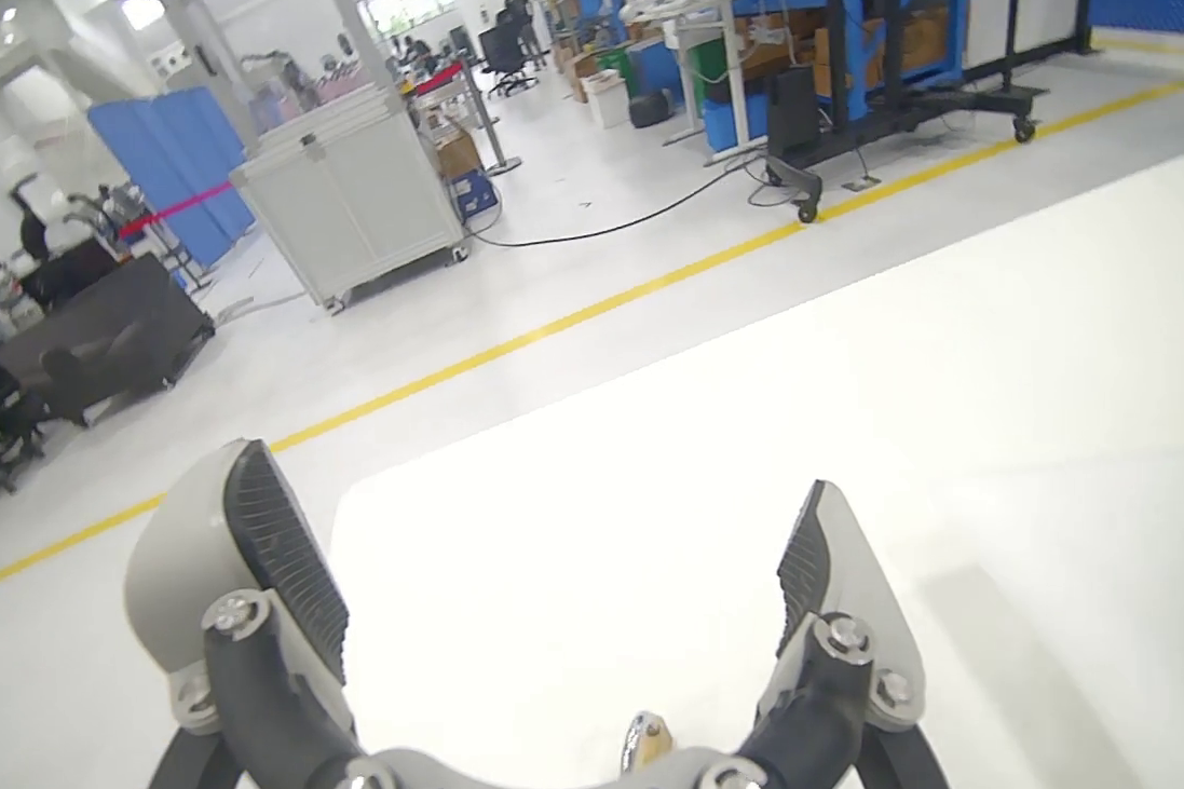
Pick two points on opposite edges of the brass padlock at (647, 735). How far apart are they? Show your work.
Physical span ≈ 2.7 cm
Opposite edges: (621, 753), (666, 724)
Span in pixels = √((666 − 621)² + (753 − 724)²) = 54 px
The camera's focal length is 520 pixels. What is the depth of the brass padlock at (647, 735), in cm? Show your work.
Depth = focal length × physical span ÷ span in pixels = 520 × 2.7 ÷ 54 = 26.0 cm
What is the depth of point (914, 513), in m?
0.321
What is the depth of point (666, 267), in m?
2.135
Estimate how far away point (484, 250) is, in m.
3.011
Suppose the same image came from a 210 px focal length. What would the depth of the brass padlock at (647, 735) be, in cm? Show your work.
Depth = focal length × physical span ÷ span in pixels = 210 × 2.7 ÷ 54 = 10.5 cm
